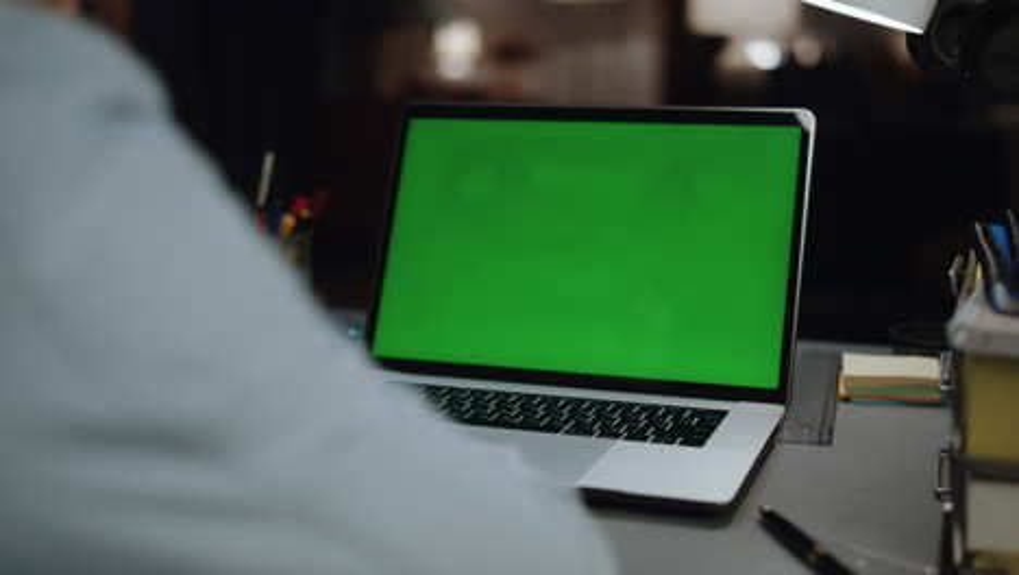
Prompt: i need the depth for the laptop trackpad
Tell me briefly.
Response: The depth is 1.120 metres.

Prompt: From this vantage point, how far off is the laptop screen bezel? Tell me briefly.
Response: Around 1.353 metres.

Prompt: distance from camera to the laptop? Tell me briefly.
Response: 1.322 metres.

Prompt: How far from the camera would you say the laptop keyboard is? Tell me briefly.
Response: Its depth is about 1.211 metres.

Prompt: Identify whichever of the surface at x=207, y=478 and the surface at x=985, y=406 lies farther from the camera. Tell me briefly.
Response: The more distant is the surface at x=985, y=406.

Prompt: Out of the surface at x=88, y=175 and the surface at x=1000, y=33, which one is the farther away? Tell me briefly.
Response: The surface at x=1000, y=33, it's more distant.

